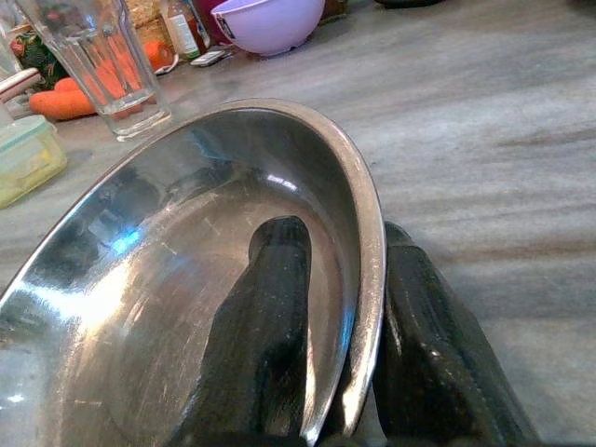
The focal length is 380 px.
In this image, the depth of pixel [353, 46] is roughly 35.9 cm.
The distance between the camera and pixel [302, 35] comes out to 40.6 cm.
The estimated distance from pixel [580, 253] to pixel [482, 214] is 3.2 cm.
Looking through the camera, pixel [120, 336] is about 15.1 cm away.
Looking at pixel [592, 284] and pixel [482, 214], what sits nearer the lens is pixel [592, 284].
In camera coordinates, pixel [277, 199] has a depth of 15.4 cm.
The distance between the camera and pixel [580, 253] comes out to 11.2 cm.
